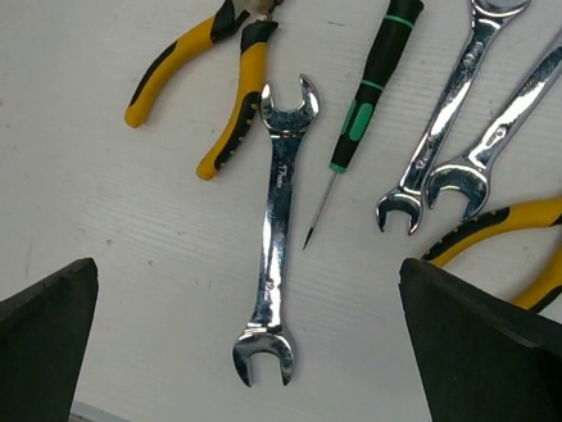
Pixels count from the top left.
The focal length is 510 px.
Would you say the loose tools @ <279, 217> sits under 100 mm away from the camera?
no
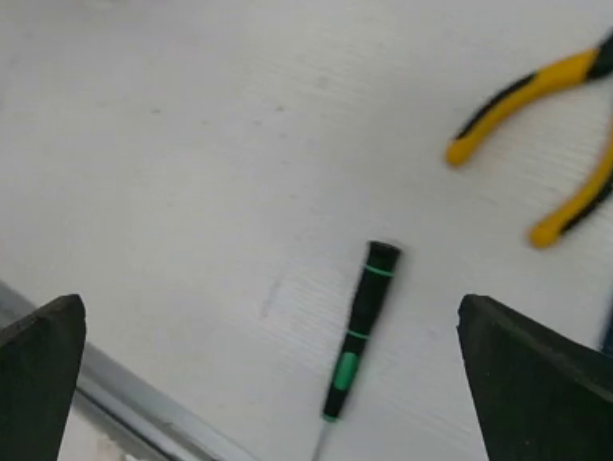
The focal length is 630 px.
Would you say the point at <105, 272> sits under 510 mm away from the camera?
yes
